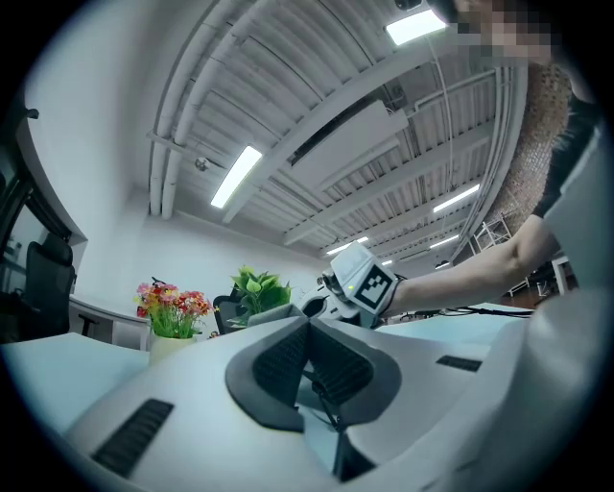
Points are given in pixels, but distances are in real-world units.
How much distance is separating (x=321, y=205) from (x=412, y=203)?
277.5cm

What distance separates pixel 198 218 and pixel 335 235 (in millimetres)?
4127

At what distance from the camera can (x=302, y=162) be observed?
6.728ft

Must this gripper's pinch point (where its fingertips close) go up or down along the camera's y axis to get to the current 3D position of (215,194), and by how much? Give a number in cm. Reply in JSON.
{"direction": "up", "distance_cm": 86.2}

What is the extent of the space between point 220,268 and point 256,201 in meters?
1.77

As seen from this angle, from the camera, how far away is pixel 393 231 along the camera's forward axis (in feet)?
15.97

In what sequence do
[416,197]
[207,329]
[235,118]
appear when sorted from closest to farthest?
[235,118]
[207,329]
[416,197]

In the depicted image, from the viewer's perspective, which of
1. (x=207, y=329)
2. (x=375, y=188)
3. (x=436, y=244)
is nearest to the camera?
(x=207, y=329)

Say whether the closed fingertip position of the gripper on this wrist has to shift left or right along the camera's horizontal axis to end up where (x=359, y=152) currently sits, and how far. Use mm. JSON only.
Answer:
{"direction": "right", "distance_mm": 807}

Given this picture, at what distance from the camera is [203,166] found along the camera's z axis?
161.6 cm

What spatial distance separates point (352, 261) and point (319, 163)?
2.29 meters

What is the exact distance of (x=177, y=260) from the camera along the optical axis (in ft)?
7.62

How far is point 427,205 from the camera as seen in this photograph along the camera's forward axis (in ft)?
11.81

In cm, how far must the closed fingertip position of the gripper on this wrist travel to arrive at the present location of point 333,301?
13.1

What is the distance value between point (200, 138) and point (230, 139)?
525 mm

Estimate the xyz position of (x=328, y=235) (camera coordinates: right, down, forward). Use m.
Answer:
(0.789, -0.342, 5.029)

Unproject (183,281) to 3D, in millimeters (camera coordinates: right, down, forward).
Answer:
(-2431, 705, 2330)

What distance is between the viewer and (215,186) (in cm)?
265.2

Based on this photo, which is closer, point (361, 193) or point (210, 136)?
point (210, 136)

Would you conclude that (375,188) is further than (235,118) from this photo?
Yes

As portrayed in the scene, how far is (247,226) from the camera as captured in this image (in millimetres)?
3771

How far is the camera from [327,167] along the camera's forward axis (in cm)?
216.6

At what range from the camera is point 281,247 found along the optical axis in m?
4.49

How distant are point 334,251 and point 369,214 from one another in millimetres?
1596

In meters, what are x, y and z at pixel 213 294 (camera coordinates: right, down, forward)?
(-1.975, 1.044, 2.693)

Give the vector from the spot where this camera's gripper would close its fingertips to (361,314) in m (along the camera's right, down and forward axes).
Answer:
(0.072, 0.048, 0.082)
